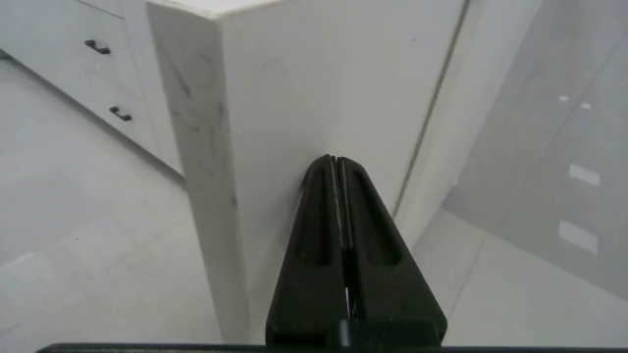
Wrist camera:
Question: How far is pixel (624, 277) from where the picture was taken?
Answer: 86.6 centimeters, roughly.

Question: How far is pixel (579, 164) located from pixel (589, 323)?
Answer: About 44.5 centimeters apart.

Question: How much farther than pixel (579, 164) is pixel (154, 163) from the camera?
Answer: 39.7 centimeters farther.

